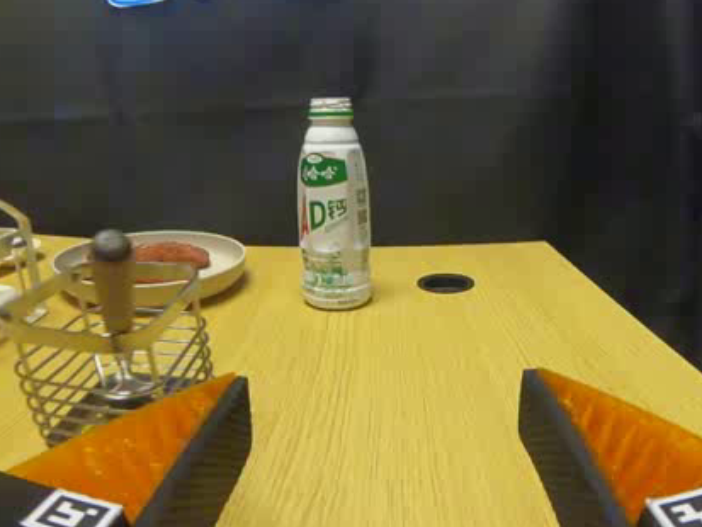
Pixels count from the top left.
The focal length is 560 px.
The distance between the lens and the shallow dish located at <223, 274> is 19.9 inches.
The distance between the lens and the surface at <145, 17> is 26.0 inches.
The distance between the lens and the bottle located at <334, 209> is 17.5 inches.
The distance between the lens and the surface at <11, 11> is 26.3 inches.
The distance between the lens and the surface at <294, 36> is 25.6 inches.
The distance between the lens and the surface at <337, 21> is 25.2 inches.
